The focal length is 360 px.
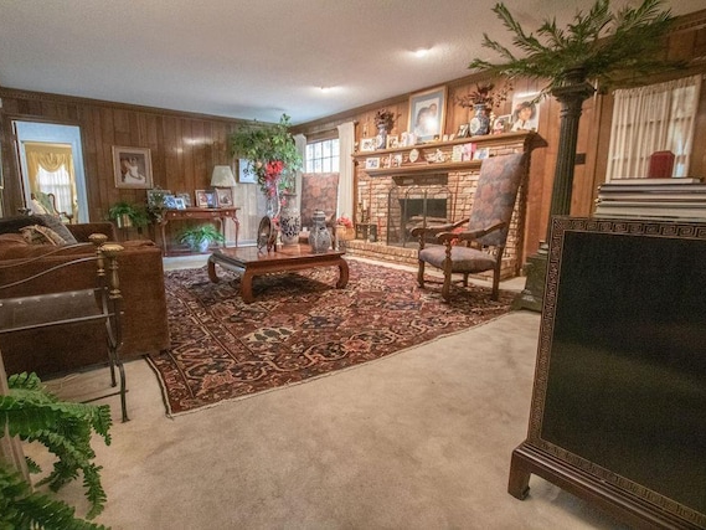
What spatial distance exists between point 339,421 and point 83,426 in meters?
0.85

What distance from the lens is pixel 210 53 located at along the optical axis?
3.76 metres

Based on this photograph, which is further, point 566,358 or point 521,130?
point 521,130

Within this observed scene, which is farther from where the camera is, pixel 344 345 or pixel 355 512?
pixel 344 345

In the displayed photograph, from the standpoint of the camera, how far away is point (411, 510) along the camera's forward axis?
101 cm

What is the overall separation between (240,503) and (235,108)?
624cm

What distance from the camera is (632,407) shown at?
0.87 m

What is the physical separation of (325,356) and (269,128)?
585 centimetres

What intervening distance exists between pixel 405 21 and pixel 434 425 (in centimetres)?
321

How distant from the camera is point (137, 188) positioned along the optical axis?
5.99 m

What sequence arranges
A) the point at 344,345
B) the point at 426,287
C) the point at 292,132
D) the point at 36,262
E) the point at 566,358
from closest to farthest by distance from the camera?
the point at 566,358
the point at 36,262
the point at 344,345
the point at 426,287
the point at 292,132

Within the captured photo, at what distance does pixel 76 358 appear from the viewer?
1.73 m

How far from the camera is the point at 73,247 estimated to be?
1774 mm

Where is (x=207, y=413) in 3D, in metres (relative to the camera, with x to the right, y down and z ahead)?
(-0.59, 0.60, 1.44)

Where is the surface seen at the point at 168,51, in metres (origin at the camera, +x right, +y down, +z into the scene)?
(-1.92, -2.21, 3.68)

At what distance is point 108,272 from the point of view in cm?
174

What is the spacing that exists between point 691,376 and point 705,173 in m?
3.31

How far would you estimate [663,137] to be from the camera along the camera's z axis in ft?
10.5

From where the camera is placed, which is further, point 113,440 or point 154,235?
point 154,235

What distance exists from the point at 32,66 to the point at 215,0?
295 cm

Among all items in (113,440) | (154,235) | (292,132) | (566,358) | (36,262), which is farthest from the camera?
(292,132)

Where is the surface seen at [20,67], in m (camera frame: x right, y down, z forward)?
(-3.89, -2.30, 4.10)

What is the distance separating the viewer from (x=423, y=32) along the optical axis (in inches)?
131
